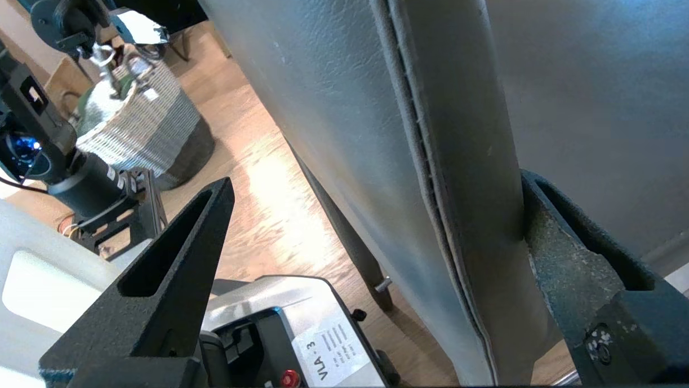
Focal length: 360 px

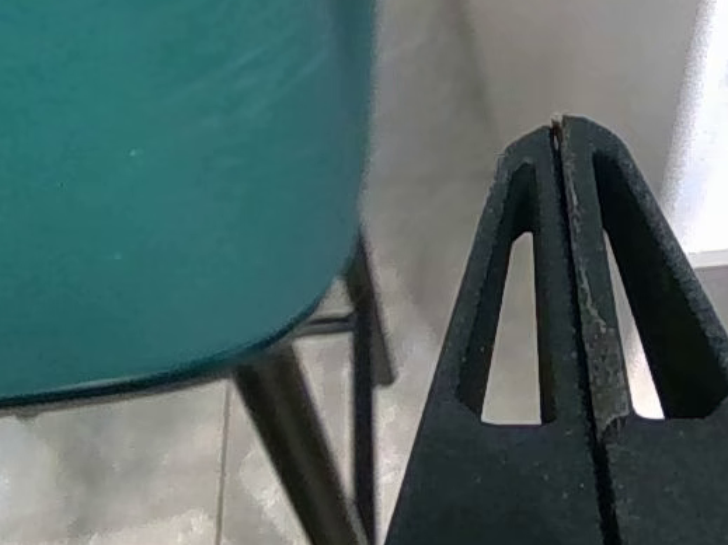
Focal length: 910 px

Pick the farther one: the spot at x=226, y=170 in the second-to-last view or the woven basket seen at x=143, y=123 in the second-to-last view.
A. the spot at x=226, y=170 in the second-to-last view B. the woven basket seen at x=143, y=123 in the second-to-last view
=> A.
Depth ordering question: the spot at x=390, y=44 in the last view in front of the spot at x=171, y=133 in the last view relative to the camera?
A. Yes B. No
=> B.
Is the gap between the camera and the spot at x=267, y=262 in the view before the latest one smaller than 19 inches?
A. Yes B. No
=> B.
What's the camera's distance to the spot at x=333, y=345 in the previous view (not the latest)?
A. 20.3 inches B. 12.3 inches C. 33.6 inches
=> A.
